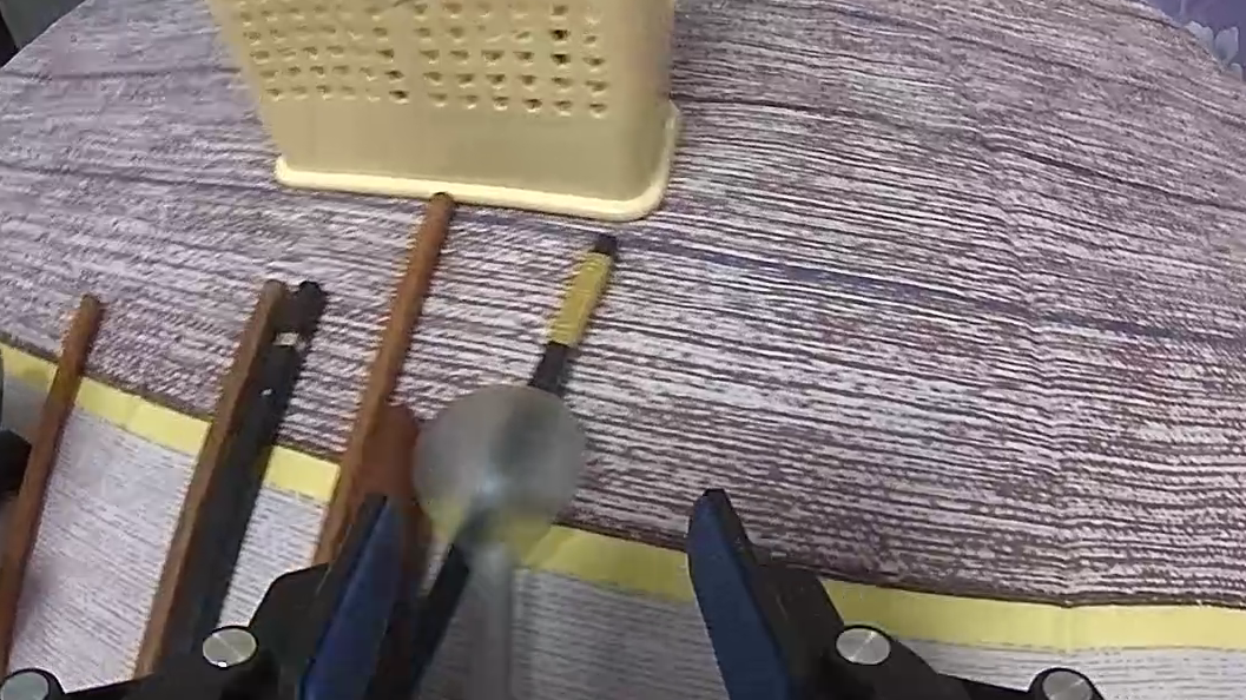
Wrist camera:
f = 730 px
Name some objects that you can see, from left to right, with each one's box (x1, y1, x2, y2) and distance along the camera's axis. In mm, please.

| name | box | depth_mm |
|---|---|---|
| brown wooden chopstick | [133, 279, 289, 678] | 137 |
| brown wooden chopstick | [314, 193, 455, 563] | 196 |

